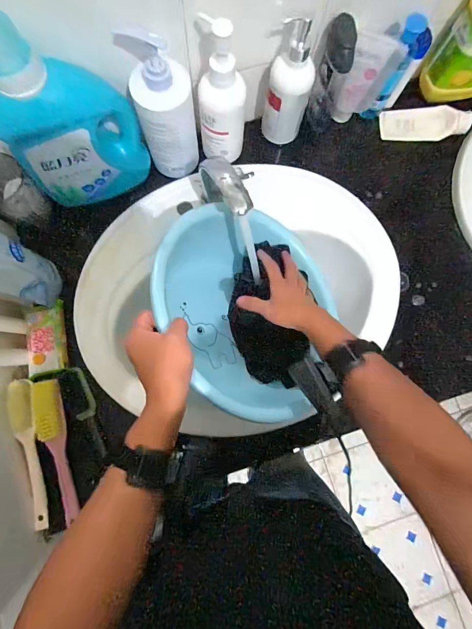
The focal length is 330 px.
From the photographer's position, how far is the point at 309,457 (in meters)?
1.280

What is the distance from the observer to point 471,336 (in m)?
0.571

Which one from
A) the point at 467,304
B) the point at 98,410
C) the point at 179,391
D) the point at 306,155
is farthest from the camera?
the point at 306,155

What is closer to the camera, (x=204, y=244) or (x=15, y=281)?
(x=15, y=281)

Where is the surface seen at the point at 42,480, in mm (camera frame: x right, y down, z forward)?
(-293, 251, 494)

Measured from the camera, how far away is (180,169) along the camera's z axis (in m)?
0.554

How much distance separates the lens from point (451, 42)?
531 mm

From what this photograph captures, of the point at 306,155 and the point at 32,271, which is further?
the point at 306,155

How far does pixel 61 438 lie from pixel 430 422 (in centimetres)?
50.5

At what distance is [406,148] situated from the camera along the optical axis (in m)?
0.616

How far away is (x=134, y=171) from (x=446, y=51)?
0.558 metres

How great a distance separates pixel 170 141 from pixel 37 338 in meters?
0.367

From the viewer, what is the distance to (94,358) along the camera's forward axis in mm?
526

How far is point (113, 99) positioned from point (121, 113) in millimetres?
19

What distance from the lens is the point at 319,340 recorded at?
1.358 ft

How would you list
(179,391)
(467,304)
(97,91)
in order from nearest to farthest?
(179,391)
(97,91)
(467,304)

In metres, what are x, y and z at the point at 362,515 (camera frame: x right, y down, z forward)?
(0.479, 0.761, 1.236)

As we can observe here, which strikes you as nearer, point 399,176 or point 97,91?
point 97,91

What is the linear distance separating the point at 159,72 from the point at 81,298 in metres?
0.339

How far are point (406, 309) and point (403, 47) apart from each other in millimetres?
403

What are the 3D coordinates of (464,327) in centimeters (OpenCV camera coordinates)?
(40.2, 2.3, 57.4)

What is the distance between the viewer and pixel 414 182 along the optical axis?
1.998ft

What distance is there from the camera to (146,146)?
0.531 m
